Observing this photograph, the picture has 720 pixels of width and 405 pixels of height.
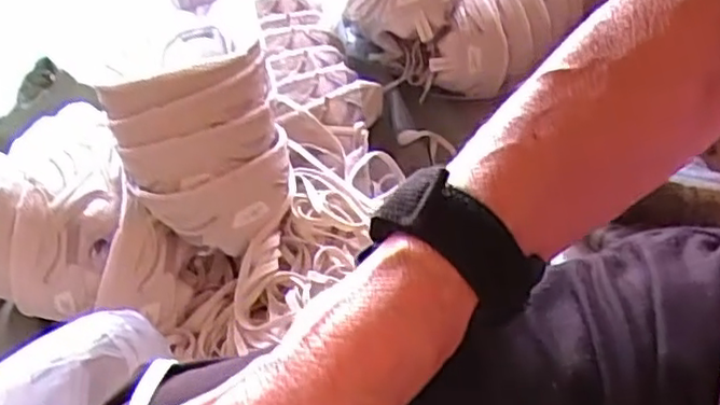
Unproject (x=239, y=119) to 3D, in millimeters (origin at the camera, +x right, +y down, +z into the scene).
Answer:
(-101, -70, 610)

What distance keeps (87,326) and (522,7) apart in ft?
1.990

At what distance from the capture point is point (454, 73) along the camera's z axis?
871 mm

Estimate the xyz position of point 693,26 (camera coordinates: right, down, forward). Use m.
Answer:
(0.109, -0.057, 0.236)

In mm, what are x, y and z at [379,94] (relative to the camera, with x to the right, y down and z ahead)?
(24, -129, 859)

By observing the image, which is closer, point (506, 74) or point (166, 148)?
point (166, 148)

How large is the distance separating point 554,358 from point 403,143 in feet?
1.904

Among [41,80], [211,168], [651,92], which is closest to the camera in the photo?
[651,92]

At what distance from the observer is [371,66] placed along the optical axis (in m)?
0.947

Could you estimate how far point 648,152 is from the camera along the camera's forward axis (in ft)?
0.830

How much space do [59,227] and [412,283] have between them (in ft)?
1.691

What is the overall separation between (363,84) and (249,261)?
0.249 m

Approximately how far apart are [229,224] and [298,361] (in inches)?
17.14

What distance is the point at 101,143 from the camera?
73.4 centimetres

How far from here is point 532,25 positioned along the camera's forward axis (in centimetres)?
89.0

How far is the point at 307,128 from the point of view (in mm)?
735

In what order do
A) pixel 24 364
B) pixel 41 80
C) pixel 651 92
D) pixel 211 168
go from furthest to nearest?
pixel 41 80, pixel 211 168, pixel 24 364, pixel 651 92

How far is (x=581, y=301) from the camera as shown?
12.52 inches

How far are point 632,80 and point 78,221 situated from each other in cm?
53.9

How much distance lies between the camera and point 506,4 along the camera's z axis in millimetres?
869

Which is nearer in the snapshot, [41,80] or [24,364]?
[24,364]

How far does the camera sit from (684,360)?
0.954ft

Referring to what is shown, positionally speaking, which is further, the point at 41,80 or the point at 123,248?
the point at 41,80
